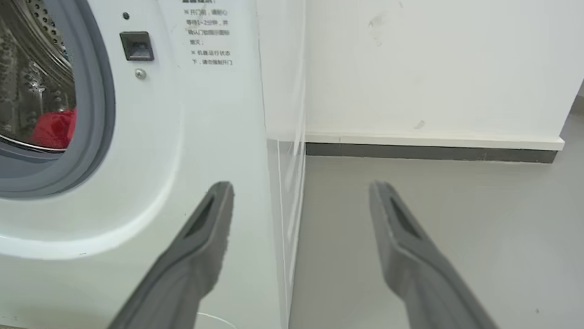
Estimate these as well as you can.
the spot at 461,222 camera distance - 77cm.
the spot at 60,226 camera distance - 41cm.
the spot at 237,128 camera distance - 28cm.
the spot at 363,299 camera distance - 62cm.
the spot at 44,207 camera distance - 39cm.
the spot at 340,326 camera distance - 58cm.
